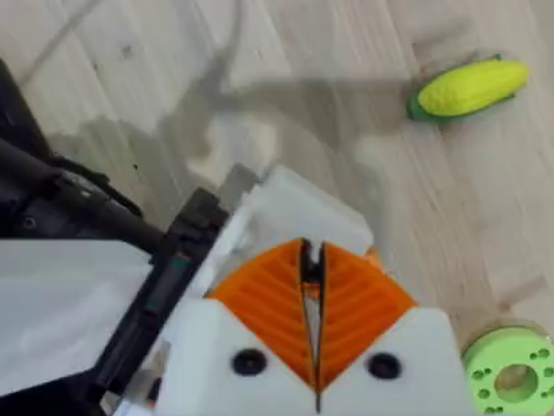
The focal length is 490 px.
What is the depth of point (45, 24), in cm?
36.0
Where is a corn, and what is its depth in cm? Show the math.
Pixel: (468, 88)
Endpoints: (408, 111), (527, 67)
Span in pixels = √((527 − 408)² + (111 − 67)²) = 127 px
True span ≈ 9.1 cm
Depth = focal length × true span / span in pixels = 490 × 9.1 / 127 = 35.1 cm
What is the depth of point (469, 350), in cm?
42.7
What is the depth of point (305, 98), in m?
0.379
